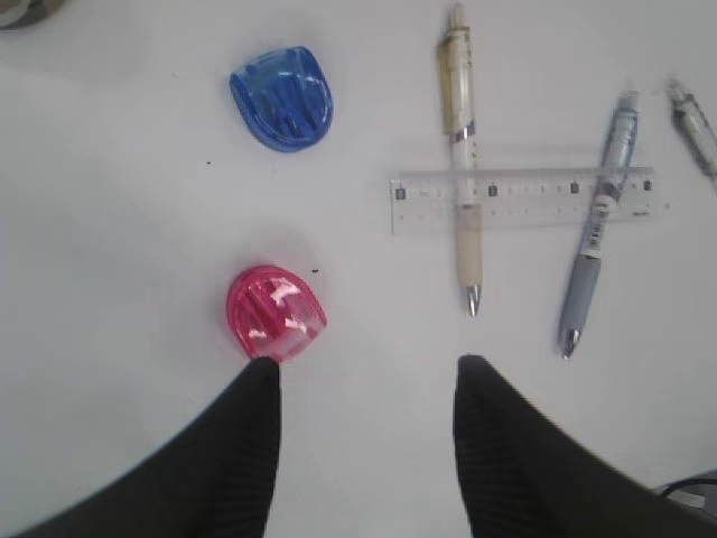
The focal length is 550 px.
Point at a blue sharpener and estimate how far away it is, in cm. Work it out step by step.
Pixel: (282, 98)
Endpoints: (262, 54), (308, 147)
Size in the image = √((308 - 262)² + (147 - 54)²) = 104 px
Actual size ≈ 4.2 cm
Depth = focal length · actual size / size in the image = 550 · 4.2 / 104 = 22.2 cm
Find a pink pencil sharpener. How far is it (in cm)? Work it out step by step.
Pixel: (277, 313)
Endpoints: (245, 269), (299, 352)
Size in the image = √((299 - 245)² + (352 - 269)²) = 99 px
Actual size ≈ 4.2 cm
Depth = focal length · actual size / size in the image = 550 · 4.2 / 99 = 23.3 cm
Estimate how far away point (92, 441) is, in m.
0.221
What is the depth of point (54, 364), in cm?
21.5
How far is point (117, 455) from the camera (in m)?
0.225
